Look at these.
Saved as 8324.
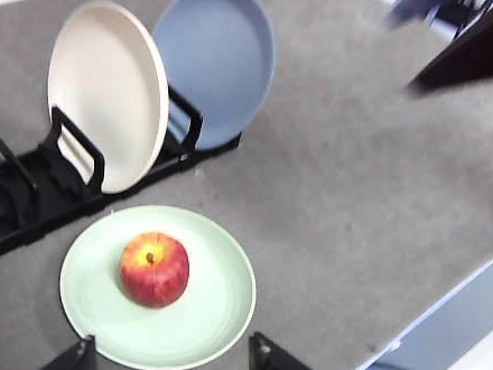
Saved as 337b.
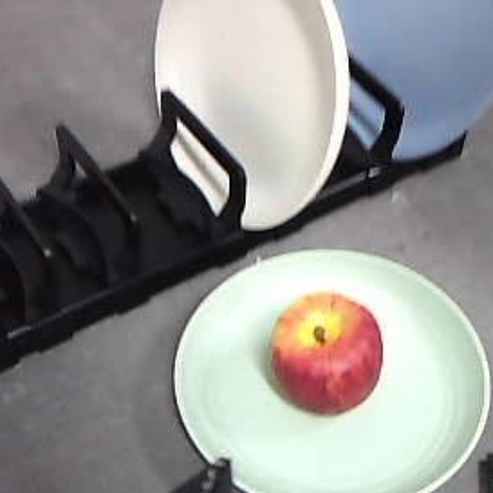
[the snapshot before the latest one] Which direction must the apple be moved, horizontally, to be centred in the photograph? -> right
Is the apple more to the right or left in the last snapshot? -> right
